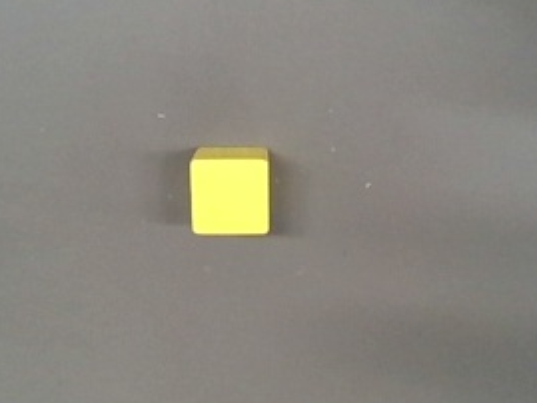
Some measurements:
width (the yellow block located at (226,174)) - 5cm
